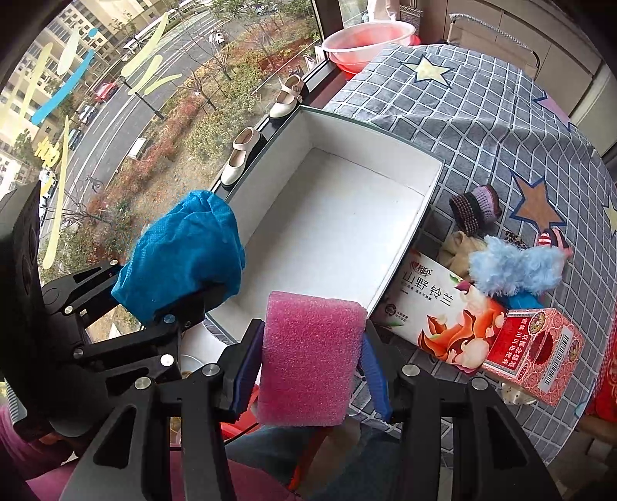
Which of the two, the spot at pixel (x=179, y=400) or the fluffy light-blue toy, is further from the camera? Not visible? Then just say 'not visible'. The fluffy light-blue toy
Check whether the camera can see a checked tablecloth. Return a boolean. True
Pick the farther one: the spot at pixel (x=433, y=269) or the spot at pixel (x=231, y=308). The spot at pixel (x=231, y=308)
Quick check: how far is the spot at pixel (x=296, y=232) from the printed tissue pack at (x=444, y=312)? Not visible? Then just say 'not visible'. Approx. 22.0 centimetres
Can the camera see the box right now? Return a boolean. True
